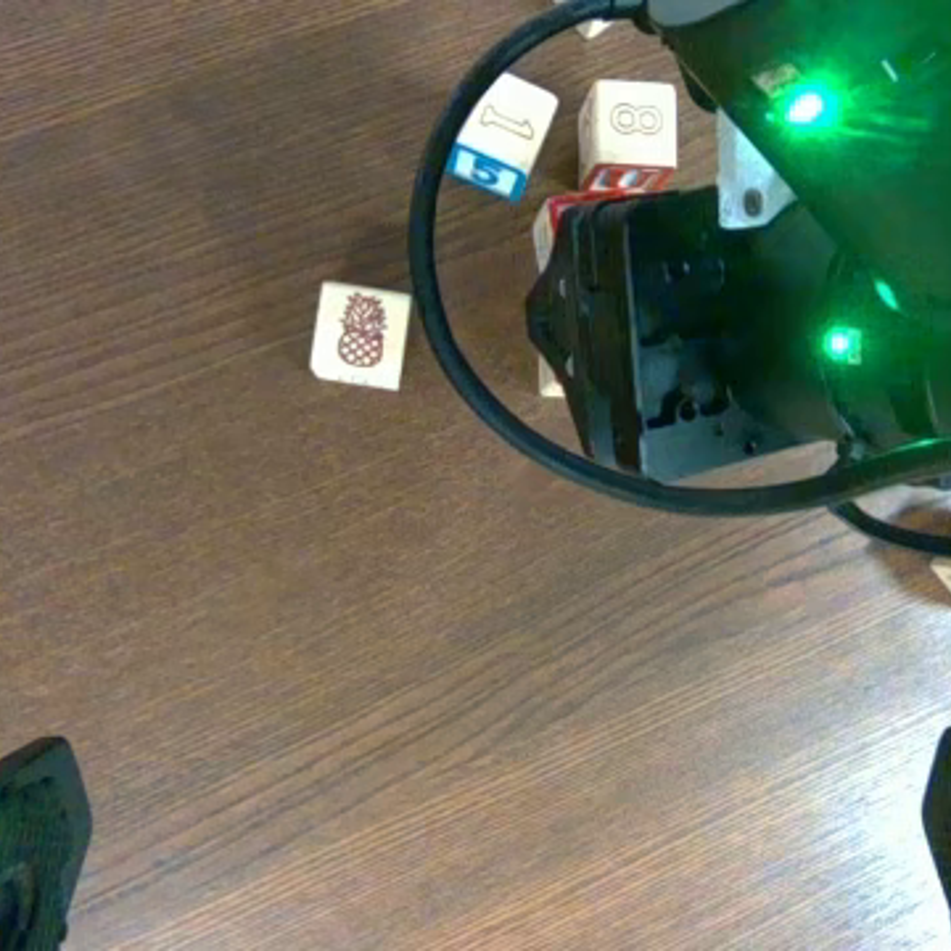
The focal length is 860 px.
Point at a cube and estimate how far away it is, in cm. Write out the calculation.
Position in the image: (500, 141)
Edge pixels: (481, 189), (522, 83)
Apparent span = √((522 - 481)² + (189 - 83)²) = 114 px
Real span ≈ 3.9 cm
Distance from the camera = focal length × real span / apparent span = 860 × 3.9 / 114 = 29.4 cm
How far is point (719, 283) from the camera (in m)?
0.199
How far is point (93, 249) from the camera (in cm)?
30.9
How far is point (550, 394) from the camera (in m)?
0.329
